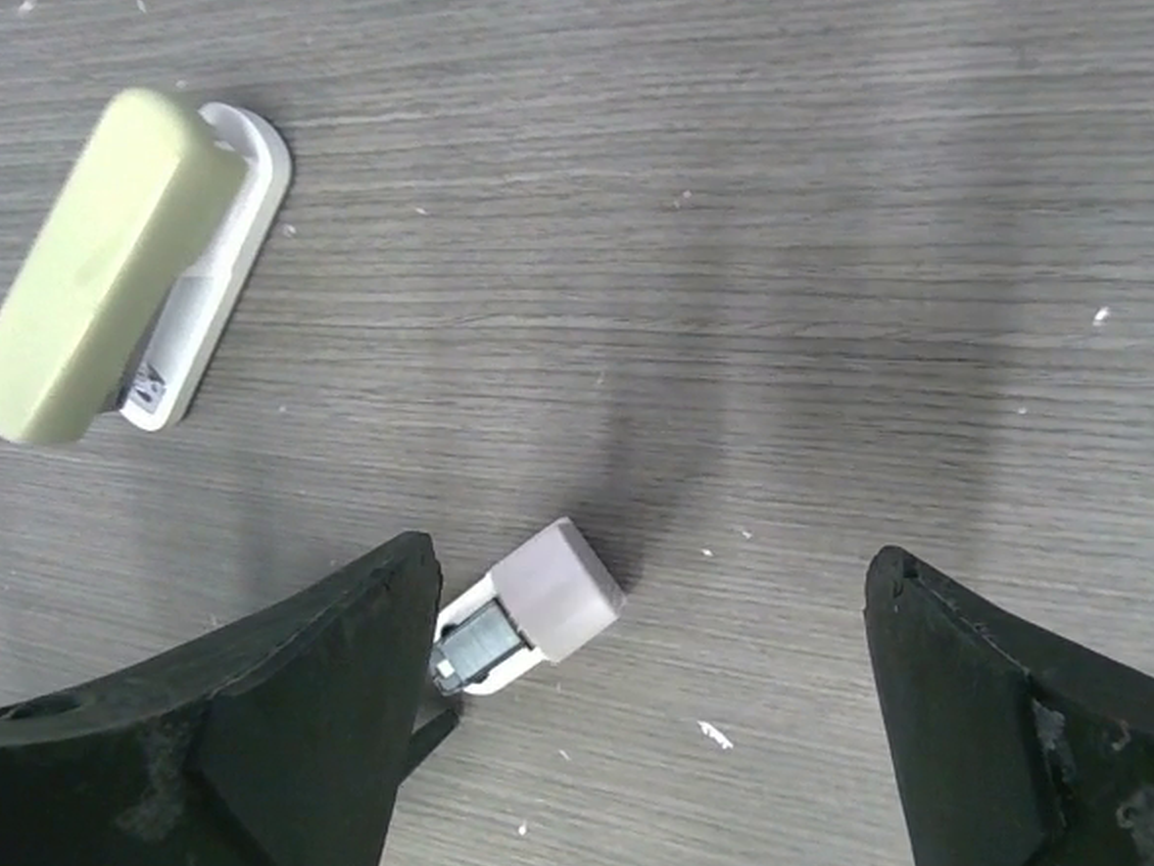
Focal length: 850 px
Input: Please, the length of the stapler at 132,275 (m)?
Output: 0.10
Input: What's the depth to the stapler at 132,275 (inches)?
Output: 8
